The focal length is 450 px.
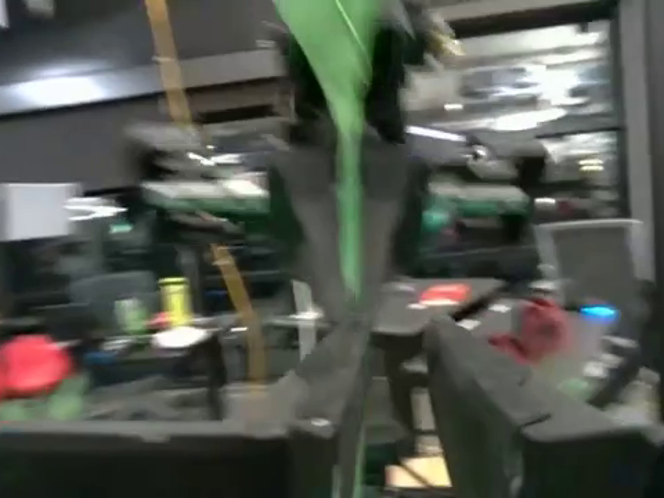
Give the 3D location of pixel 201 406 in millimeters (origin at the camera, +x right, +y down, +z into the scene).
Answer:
(-918, 1111, 3210)

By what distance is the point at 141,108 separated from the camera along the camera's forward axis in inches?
131.16

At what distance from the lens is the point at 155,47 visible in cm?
330.2

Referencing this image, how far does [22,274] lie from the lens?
3.343 metres

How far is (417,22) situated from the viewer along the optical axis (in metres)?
0.169

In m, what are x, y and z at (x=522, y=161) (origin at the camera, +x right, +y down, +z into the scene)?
(0.085, -0.039, 0.195)

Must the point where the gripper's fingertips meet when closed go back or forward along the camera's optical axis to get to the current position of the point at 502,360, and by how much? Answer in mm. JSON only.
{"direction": "back", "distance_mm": 33}

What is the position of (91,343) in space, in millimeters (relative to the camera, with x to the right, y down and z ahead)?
(-1153, 458, 2219)

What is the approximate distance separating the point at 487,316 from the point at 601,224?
115.2 centimetres

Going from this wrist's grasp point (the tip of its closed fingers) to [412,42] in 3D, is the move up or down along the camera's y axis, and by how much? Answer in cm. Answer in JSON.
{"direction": "up", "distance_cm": 9.9}

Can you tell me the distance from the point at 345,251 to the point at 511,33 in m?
3.634

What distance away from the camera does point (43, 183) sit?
335.6 cm

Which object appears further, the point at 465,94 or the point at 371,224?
the point at 465,94

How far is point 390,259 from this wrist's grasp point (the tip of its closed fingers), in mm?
54

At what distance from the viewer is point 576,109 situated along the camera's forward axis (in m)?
3.157

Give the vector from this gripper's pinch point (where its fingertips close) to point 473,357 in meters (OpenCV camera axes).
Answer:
(0.008, -0.001, -0.031)

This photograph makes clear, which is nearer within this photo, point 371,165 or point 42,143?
point 371,165

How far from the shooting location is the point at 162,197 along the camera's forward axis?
18.8 cm

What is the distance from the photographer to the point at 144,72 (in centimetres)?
331.0

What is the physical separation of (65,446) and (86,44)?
13.183 ft

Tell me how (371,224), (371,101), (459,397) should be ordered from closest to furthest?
(459,397) → (371,224) → (371,101)

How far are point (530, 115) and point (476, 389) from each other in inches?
142.08

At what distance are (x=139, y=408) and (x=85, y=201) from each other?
5.016 ft

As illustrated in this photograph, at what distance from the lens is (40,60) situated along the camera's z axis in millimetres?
3354

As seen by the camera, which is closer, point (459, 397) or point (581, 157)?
point (459, 397)

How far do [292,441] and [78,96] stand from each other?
3929 millimetres

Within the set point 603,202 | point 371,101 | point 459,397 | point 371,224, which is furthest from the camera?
point 603,202
